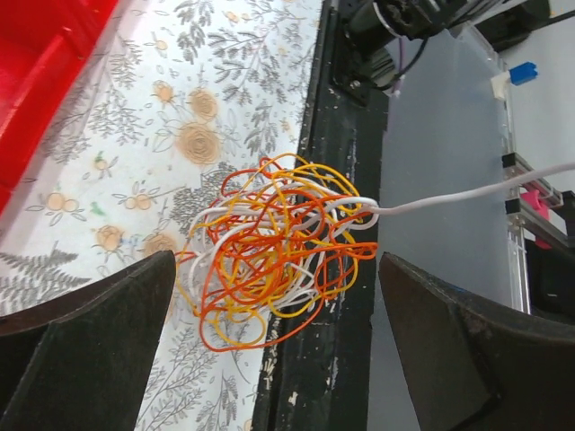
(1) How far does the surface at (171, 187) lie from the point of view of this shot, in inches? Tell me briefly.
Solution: The estimated depth of the surface at (171, 187) from the camera is 11.8 in.
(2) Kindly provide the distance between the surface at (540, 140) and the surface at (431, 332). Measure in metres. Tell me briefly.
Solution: Straight-line distance, the surface at (540, 140) to the surface at (431, 332): 2.073 m.
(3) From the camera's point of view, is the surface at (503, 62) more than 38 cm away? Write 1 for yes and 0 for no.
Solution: 1
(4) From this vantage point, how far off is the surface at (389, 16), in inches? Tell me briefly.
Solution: The surface at (389, 16) appears at a camera distance of 17.2 in.
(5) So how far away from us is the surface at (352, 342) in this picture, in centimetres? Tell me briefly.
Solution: The camera sees the surface at (352, 342) at a depth of 38.8 cm.
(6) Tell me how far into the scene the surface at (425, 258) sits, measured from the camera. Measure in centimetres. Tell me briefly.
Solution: The surface at (425, 258) has a depth from the camera of 50.3 cm.
